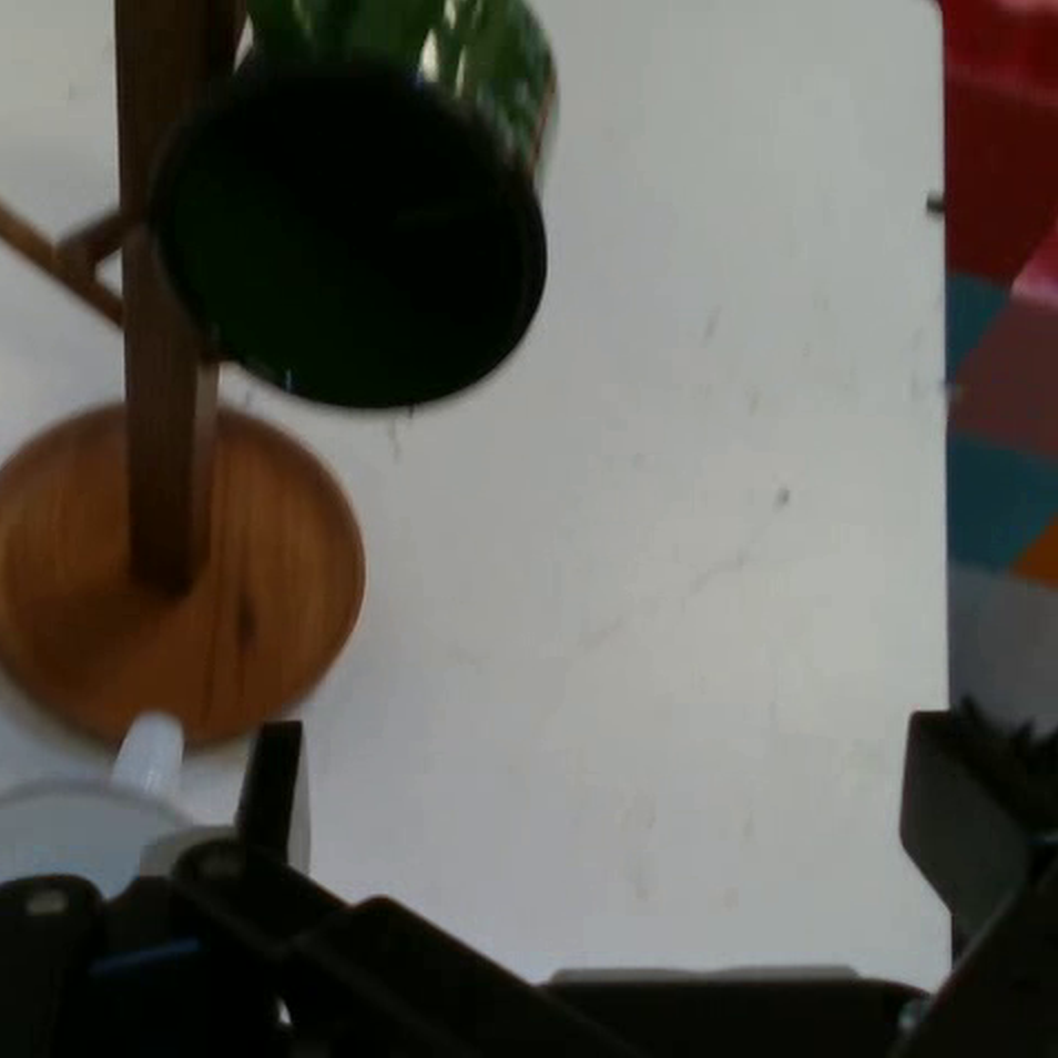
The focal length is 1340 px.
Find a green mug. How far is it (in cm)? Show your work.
Pixel: (349, 227)
Endpoints: (151, 200), (537, 200)
Size in pixels = 537 - 151 = 386 px
Real size ≈ 8.7 cm
Depth = focal length * real size / size in pixels = 1340 * 8.7 / 386 = 30.2 cm
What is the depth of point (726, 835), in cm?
47.5
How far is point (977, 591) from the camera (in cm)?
131.0
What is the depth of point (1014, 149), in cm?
93.4
